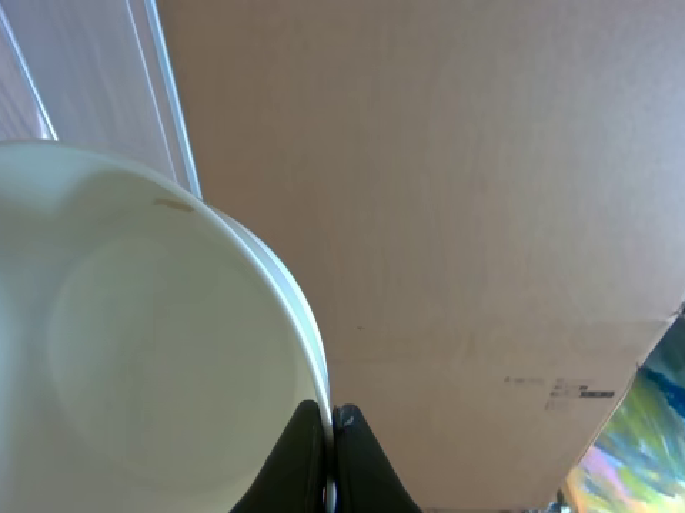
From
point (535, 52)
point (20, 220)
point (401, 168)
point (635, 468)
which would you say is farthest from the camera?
point (635, 468)

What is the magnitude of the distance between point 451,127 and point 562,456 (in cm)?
92.9

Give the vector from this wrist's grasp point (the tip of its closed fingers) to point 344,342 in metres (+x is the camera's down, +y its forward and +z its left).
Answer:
(0.125, 0.757, -0.007)

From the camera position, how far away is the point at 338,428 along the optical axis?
7.8 centimetres

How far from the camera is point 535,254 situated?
71.2 centimetres

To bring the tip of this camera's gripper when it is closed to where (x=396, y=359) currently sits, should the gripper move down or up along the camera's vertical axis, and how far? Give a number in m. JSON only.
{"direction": "down", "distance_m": 0.162}

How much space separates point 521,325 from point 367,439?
0.808m

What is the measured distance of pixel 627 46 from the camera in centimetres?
52.0

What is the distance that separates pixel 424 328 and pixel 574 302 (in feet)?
0.822

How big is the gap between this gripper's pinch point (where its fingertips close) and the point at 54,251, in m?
0.086

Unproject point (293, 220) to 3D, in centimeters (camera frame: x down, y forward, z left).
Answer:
(-5.2, 67.0, 7.2)

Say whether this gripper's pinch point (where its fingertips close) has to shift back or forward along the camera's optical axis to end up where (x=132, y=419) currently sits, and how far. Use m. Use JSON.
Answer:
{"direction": "forward", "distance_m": 0.041}

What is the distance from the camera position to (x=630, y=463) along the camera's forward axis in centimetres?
147.6

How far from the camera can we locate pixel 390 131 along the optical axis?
22.86 inches

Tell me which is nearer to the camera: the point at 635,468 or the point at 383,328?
the point at 383,328

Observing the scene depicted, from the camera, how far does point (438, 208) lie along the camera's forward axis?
0.658 metres

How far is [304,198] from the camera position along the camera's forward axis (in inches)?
25.43

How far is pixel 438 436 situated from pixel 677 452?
0.978 metres

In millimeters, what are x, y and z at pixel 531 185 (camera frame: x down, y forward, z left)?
(-96, 635, -256)

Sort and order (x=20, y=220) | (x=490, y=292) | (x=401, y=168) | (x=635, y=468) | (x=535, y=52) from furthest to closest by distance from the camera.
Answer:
(x=635, y=468), (x=490, y=292), (x=401, y=168), (x=535, y=52), (x=20, y=220)

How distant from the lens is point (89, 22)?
28.2 cm

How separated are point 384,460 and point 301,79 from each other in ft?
1.732

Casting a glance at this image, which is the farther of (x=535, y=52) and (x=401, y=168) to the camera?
(x=401, y=168)

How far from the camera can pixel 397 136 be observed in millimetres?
585

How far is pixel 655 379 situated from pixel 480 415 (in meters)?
1.132

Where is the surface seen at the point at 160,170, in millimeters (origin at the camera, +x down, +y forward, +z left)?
(-68, 359, 143)

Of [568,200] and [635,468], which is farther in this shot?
[635,468]
